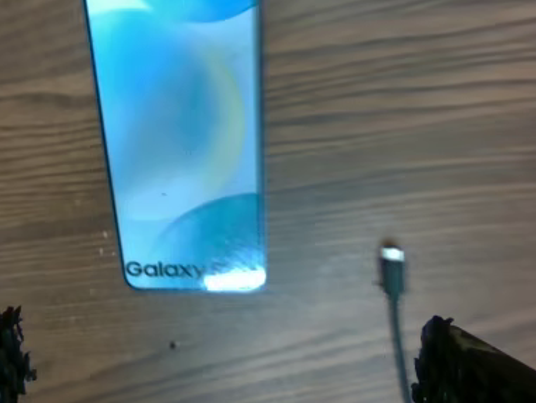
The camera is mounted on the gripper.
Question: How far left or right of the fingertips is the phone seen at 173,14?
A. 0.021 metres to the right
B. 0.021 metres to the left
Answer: B

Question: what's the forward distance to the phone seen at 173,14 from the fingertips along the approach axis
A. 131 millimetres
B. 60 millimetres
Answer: A

